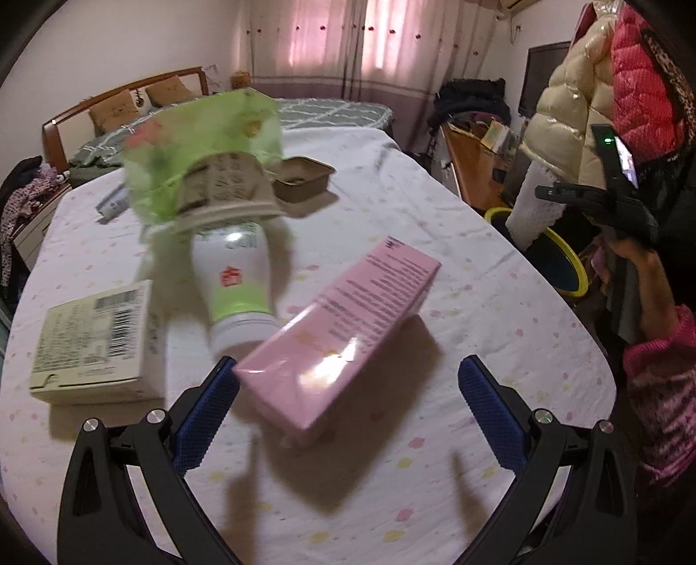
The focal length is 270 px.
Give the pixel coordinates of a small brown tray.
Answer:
(301, 179)

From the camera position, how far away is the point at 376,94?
93.12 inches

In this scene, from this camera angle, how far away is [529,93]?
3.459 feet

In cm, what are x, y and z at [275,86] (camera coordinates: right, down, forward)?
(-85.6, -243.1, 248.5)

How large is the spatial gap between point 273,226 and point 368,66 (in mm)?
3078

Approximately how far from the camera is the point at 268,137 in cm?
19.0

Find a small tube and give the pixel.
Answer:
(114, 200)

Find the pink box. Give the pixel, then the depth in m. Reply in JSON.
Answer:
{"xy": [344, 334], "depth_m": 0.112}

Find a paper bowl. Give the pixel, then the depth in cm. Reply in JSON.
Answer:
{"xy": [226, 190], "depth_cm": 15.3}

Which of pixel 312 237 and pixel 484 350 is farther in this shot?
pixel 312 237

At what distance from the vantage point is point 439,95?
2.04m

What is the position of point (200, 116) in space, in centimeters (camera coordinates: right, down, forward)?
(-10.5, -12.3, 14.2)

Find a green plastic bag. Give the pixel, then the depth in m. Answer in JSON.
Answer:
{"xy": [199, 144], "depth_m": 0.157}

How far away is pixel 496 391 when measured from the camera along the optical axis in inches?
3.06

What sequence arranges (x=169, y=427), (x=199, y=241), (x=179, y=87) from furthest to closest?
1. (x=179, y=87)
2. (x=199, y=241)
3. (x=169, y=427)

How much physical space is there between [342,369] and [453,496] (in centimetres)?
10.0

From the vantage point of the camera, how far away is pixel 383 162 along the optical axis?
0.38 meters

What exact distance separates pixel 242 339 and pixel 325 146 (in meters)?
0.38

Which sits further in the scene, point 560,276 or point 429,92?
point 429,92

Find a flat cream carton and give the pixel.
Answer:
(93, 342)

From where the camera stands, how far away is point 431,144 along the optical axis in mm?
2460

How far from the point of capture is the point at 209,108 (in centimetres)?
14.2

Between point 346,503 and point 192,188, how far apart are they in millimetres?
209
